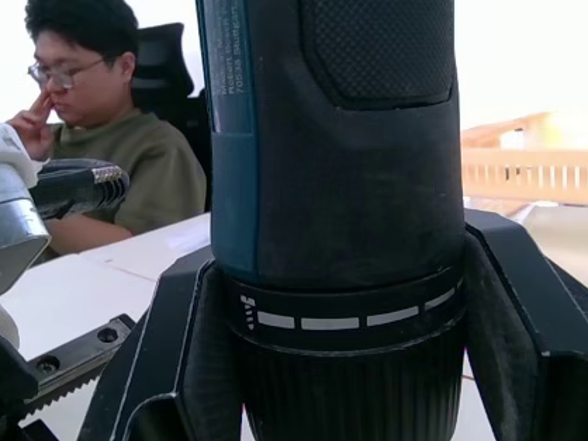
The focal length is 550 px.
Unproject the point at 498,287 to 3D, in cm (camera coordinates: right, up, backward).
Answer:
(2.6, -0.8, -6.9)

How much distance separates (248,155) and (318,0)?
2.1 cm

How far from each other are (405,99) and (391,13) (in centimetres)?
1.0

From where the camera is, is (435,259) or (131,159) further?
(131,159)

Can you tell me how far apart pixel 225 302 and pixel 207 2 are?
1.70 inches

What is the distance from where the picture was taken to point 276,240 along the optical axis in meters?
0.073

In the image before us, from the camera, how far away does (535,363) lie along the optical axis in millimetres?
61

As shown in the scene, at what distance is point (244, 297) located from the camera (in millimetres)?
79

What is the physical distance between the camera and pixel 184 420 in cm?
6.2

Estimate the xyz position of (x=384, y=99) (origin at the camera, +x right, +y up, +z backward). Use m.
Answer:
(0.011, 0.015, -0.068)

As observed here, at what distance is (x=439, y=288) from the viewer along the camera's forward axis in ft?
0.251

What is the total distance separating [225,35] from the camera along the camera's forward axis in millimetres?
70

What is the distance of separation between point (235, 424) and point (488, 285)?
42 millimetres

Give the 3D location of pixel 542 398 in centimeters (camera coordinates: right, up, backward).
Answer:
(2.8, -2.0, -6.2)

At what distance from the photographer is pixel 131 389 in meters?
0.062

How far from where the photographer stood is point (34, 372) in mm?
141

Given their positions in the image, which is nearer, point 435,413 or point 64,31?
point 435,413

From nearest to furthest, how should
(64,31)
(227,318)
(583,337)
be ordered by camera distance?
(583,337), (227,318), (64,31)

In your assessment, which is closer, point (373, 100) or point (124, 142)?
point (373, 100)

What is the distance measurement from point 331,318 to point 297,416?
1.8 cm

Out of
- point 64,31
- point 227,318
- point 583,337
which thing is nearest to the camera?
point 583,337

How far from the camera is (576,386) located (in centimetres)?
6.1

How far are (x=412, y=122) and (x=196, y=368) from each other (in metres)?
0.040
